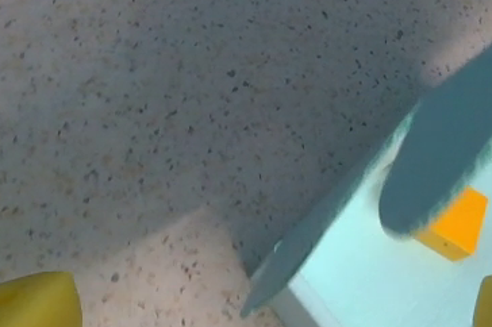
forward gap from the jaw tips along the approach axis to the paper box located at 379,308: 0.096 meters
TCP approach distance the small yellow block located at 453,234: 0.119 meters
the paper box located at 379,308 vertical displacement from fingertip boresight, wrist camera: down: 0.107 meters
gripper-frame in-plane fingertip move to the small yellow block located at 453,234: right: 0.079 meters; down: 0.085 meters
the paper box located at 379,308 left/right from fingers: right: 0.044 meters
